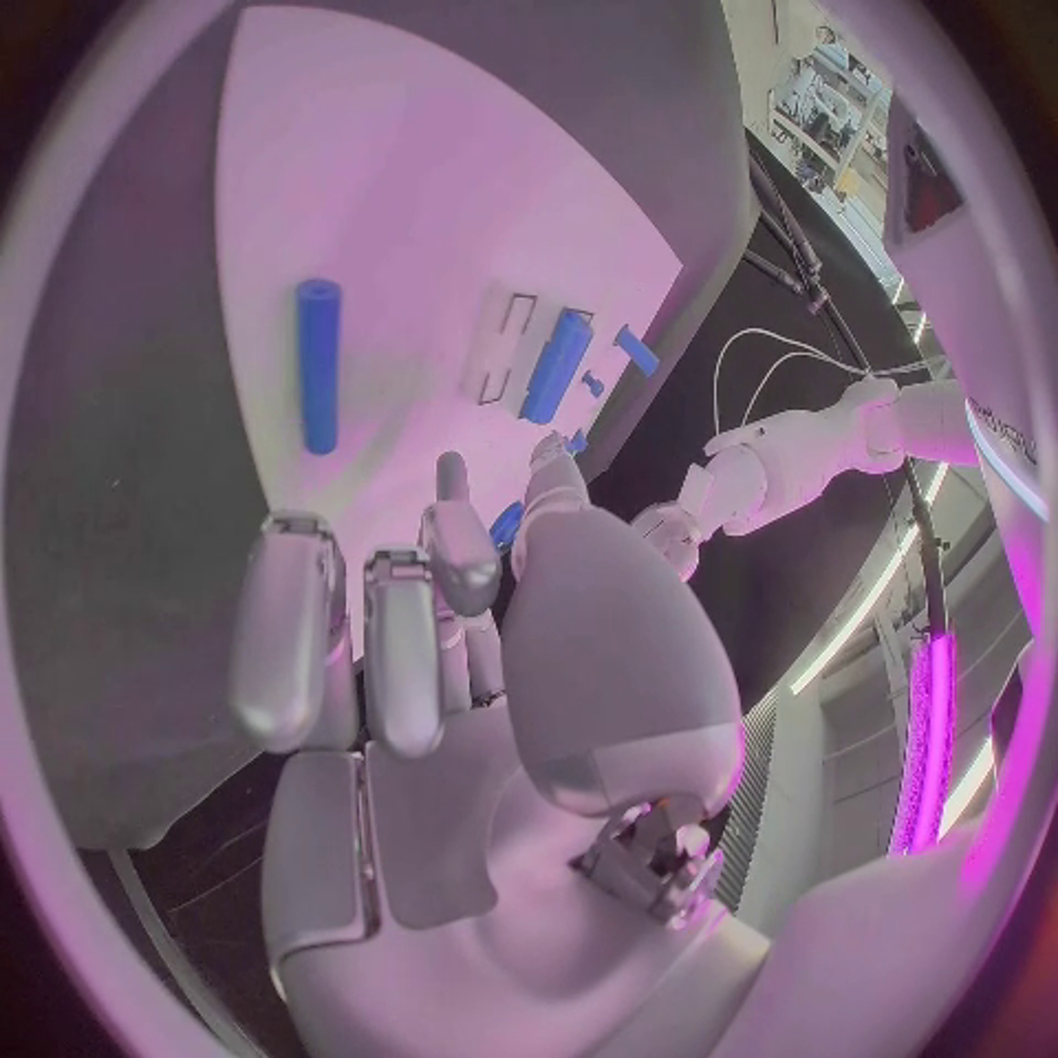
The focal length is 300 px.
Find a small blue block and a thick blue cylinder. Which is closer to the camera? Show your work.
Small blue block: at (627, 340), depth ~ 24.3 cm
Thick blue cylinder: at (318, 298), depth ~ 6.5 cm
Depths: 6.5 < 24.3
Closer: thick blue cylinder
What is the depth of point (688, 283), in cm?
31.6
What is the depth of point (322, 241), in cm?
6.3
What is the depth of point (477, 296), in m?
0.124
